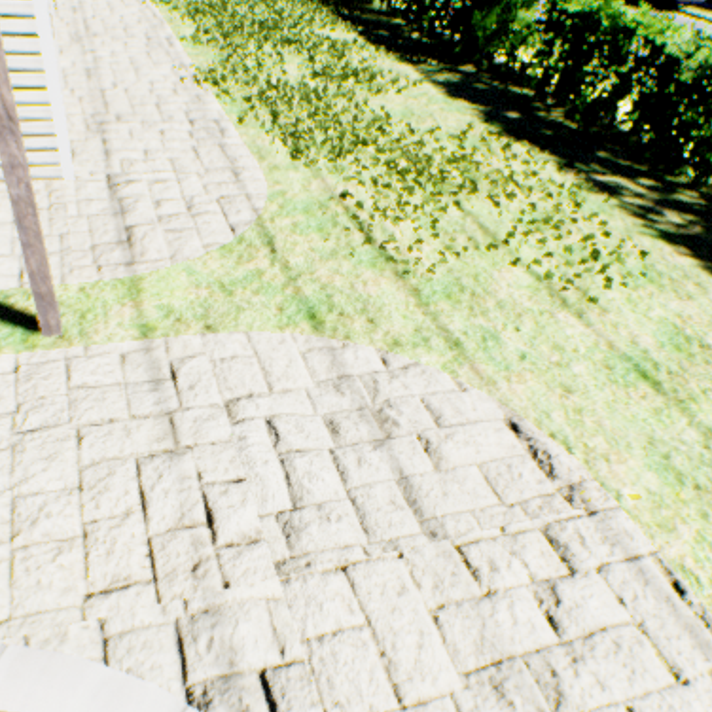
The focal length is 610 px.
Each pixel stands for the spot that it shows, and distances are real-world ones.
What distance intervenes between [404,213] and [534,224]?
1.61 m

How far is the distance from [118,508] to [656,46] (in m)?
10.3

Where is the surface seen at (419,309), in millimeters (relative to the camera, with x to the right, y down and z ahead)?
(592, -431, 6106)

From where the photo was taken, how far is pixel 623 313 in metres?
6.61

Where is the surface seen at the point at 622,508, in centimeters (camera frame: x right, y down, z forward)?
(186, 109, 441)

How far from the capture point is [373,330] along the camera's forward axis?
18.7 feet

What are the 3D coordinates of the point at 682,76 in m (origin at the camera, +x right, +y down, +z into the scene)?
(4.41, -3.77, 9.22)

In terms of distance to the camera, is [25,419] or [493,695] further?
[25,419]

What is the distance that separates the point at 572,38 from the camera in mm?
11306

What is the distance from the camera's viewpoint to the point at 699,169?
975cm

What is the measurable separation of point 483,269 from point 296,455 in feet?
11.8

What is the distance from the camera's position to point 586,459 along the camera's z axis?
4.76 m

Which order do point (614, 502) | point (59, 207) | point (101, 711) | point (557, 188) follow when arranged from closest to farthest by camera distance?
point (101, 711) → point (614, 502) → point (59, 207) → point (557, 188)

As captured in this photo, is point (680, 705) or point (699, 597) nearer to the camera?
point (680, 705)

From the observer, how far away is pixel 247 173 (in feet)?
26.7

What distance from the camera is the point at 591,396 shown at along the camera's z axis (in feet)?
17.7

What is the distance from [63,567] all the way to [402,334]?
3520 millimetres

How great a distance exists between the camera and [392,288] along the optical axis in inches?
250

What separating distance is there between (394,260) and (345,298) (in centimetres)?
96

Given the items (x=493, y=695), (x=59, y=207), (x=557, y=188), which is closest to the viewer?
(x=493, y=695)

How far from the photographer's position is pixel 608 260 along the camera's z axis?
291 inches

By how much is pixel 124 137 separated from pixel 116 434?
19.4 feet

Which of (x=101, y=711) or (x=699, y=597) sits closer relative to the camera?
(x=101, y=711)
